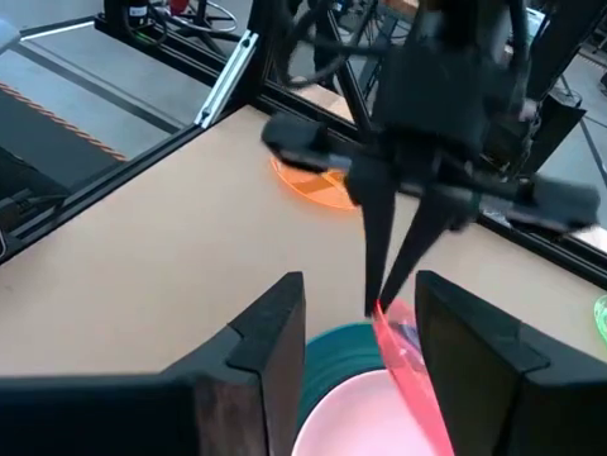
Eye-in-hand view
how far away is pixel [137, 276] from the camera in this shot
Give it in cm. roughly 37.3 centimeters
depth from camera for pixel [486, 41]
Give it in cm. roughly 19.1 centimeters
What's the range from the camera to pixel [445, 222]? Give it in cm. roughly 21.7 centimeters
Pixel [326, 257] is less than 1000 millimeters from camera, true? yep
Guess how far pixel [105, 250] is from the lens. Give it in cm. roughly 38.2 centimeters
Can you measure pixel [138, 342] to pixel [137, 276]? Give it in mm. roughly 67 millimeters
